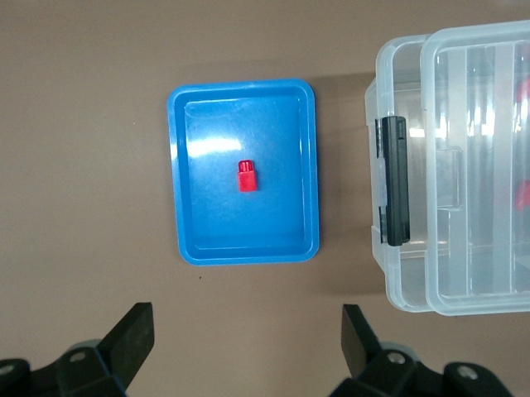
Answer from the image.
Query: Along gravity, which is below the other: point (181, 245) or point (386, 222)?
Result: It's point (181, 245).
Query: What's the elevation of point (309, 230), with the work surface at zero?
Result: It's 1.8cm up.
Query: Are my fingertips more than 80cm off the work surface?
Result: No
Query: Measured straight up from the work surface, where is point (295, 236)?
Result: Its height is 0.0cm.
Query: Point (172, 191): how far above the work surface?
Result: Its height is 0.0cm.
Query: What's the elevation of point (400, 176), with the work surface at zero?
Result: Its height is 17.0cm.
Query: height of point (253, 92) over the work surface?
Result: Its height is 1.7cm.
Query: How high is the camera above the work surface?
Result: It's 61.5cm up.
